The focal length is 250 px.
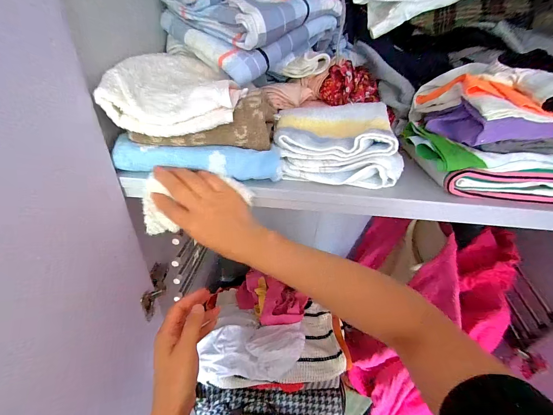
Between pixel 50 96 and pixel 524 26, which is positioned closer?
pixel 50 96

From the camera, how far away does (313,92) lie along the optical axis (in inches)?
17.85

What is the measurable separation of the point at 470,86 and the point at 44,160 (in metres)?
0.471

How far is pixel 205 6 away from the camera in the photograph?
354 mm

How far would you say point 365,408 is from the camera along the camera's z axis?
2.762ft

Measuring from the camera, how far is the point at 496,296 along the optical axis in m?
0.485

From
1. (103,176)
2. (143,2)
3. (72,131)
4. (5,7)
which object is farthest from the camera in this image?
(143,2)

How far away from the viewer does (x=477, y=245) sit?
498 mm

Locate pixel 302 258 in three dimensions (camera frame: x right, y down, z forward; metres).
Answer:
(0.031, 0.061, 0.305)

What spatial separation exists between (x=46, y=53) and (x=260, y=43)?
22.7 cm

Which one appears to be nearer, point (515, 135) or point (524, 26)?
point (515, 135)

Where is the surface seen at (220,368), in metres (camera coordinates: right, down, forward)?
(-0.137, 0.392, 0.620)

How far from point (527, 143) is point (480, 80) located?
0.096 metres

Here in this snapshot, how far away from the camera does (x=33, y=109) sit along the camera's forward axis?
227 mm

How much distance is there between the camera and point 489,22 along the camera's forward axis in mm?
367

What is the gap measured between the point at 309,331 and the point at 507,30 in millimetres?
758

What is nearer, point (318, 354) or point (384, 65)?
point (384, 65)

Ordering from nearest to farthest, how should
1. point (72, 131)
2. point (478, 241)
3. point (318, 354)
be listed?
1. point (72, 131)
2. point (478, 241)
3. point (318, 354)

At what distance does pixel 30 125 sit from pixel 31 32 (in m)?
0.076

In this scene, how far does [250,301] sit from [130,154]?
58.1cm

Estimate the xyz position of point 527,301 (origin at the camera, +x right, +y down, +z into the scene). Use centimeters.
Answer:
(48.0, 17.9, 48.6)

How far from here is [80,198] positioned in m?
0.284

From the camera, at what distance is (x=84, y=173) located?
10.98 inches
